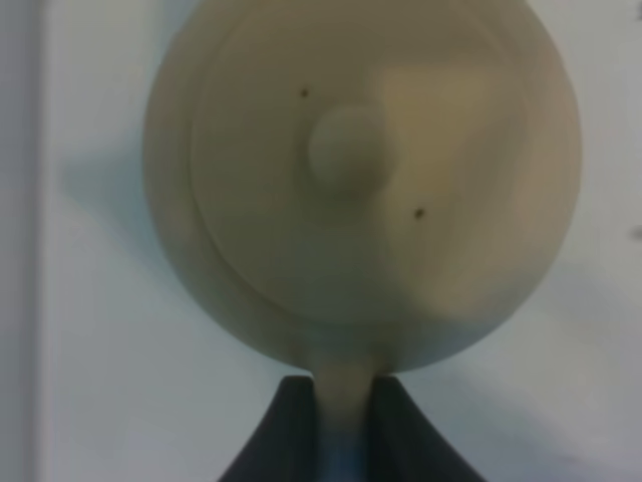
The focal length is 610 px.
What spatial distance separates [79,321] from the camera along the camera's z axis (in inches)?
12.37

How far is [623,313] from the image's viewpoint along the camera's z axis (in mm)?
262

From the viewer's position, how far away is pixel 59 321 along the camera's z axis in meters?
0.320

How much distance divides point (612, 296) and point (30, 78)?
28.1 cm

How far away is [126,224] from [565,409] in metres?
0.220

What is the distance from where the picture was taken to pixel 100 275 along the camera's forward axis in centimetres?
30.3

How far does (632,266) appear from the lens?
256 millimetres

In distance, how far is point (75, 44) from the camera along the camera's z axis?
0.284 meters

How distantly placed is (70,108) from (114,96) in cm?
2.5

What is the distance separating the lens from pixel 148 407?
1.014ft

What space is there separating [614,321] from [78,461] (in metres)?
0.281

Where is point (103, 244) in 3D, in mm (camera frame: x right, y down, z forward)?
(-106, 3, 300)

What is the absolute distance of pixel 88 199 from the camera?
0.299 meters

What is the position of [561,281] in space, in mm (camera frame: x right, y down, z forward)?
(103, 19, 262)
